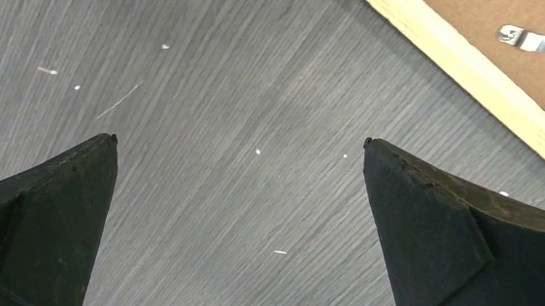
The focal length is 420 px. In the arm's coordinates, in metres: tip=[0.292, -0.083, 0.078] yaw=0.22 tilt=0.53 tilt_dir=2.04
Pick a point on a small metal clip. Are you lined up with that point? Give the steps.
Small metal clip: at (528, 41)
Spot straight below the gripper: (259, 83)
Error right in the image ≈ 0.116 m
Error up in the image ≈ 0.027 m
Image right, in the arm's axes = (cos(yaw), sin(yaw)) = (cos(0.22), sin(0.22)) = (0.976, 0.218)
Image up, in the arm's axes = (-sin(yaw), cos(yaw)) = (-0.218, 0.976)
Move = error right × image right + error up × image up = 0.116 × (0.976, 0.218) + 0.027 × (-0.218, 0.976) = (0.107, 0.052) m
New position = tip + move = (0.292, -0.083) + (0.107, 0.052) = (0.399, -0.031) m
Length of the move = √(0.107² + 0.052²) = 0.119 m
Lined up (within 0.02 m)? 0.119 ≥ 0.02, so no
